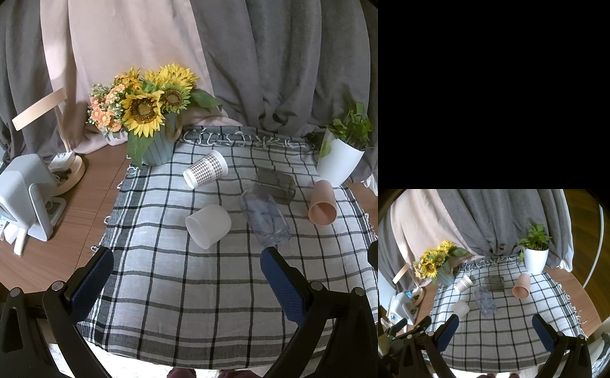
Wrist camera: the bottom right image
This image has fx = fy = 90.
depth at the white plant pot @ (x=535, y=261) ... 404 mm.
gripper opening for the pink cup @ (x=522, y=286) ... 66 mm.
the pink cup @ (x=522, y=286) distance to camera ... 336 mm.
